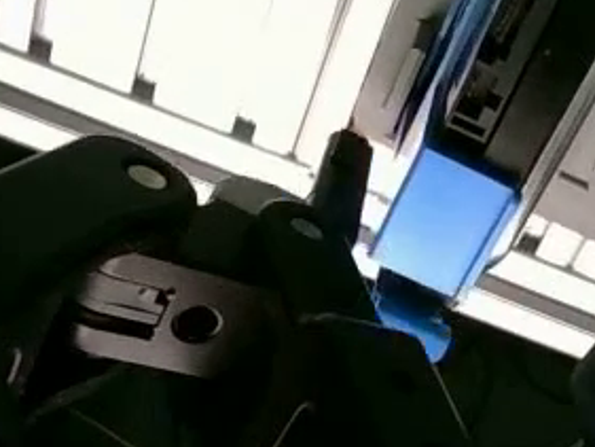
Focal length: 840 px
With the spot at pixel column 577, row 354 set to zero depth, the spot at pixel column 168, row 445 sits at one hundred fifteen centimetres.
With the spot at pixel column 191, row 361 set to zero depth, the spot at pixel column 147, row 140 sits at twenty-four centimetres.
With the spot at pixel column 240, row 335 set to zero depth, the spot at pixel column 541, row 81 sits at four centimetres.
